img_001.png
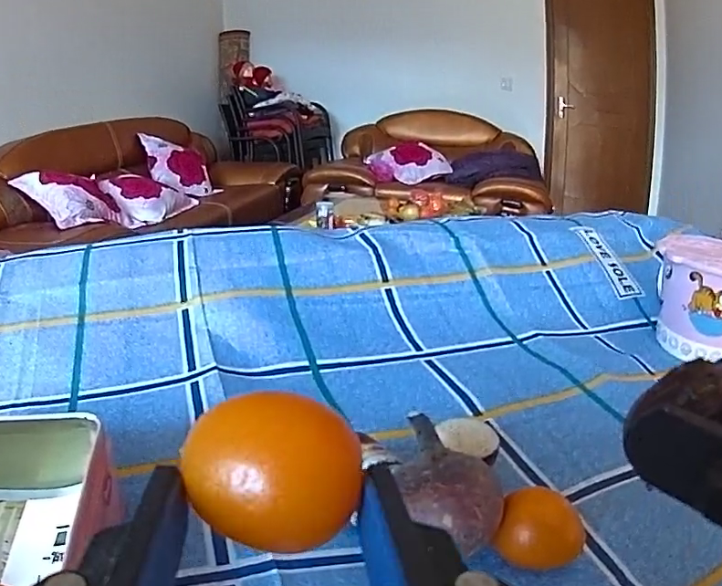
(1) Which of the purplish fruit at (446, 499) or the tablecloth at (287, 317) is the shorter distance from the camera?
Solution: the purplish fruit
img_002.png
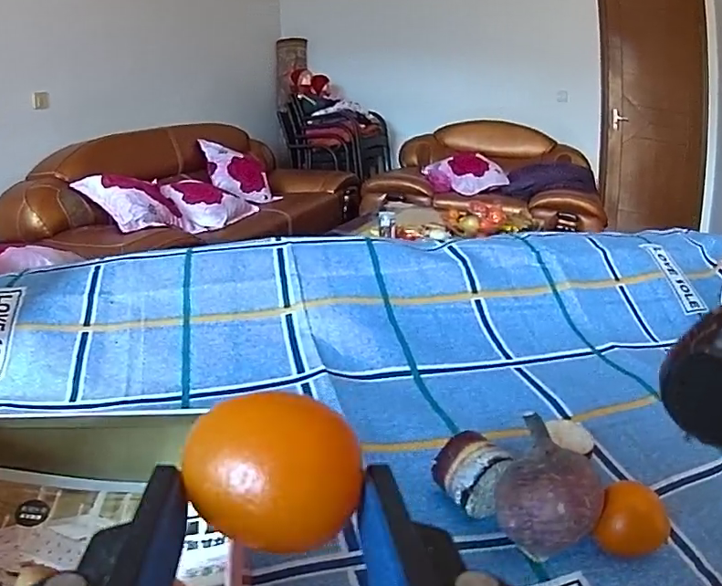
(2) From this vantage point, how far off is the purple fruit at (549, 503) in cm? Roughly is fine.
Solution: That's 21 cm.
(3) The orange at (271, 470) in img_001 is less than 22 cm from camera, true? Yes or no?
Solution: yes
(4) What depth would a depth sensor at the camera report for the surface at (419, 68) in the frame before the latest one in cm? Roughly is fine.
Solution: Around 402 cm.
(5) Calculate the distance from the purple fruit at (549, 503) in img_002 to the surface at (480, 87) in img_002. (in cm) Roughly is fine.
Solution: Close to 425 cm.
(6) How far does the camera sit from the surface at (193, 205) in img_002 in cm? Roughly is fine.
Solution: The surface at (193, 205) in img_002 sits about 245 cm away.
